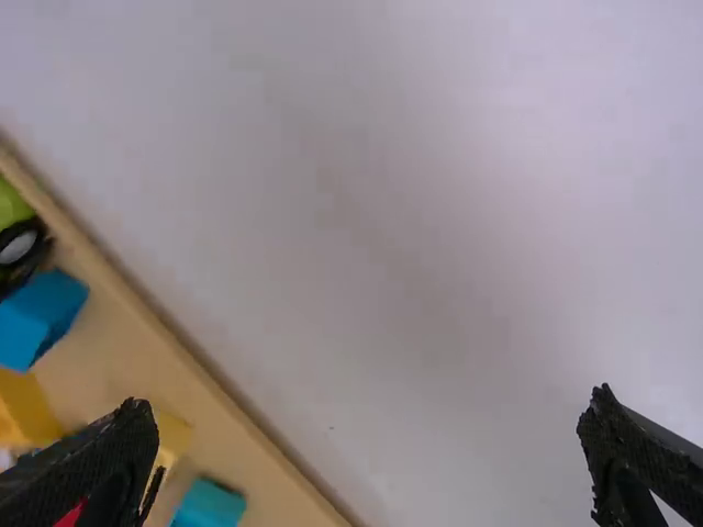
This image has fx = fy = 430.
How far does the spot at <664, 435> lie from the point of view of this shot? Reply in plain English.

In camera coordinates, the spot at <664, 435> has a depth of 7.3 cm.

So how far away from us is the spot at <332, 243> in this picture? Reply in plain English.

The spot at <332, 243> sits 17.5 cm from the camera.

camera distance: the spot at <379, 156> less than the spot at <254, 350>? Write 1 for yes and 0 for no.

1

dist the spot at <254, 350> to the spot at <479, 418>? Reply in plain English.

The actual distance between the spot at <254, 350> and the spot at <479, 418> is close to 10.8 cm.

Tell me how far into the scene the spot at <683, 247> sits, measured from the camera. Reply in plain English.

Measured from the camera, the spot at <683, 247> is 15.4 cm away.

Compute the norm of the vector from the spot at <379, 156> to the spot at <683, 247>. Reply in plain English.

The 3D distance between the spot at <379, 156> and the spot at <683, 247> comes to 11.6 cm.

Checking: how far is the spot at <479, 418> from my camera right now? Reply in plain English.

In this image, the depth of the spot at <479, 418> is roughly 19.4 cm.

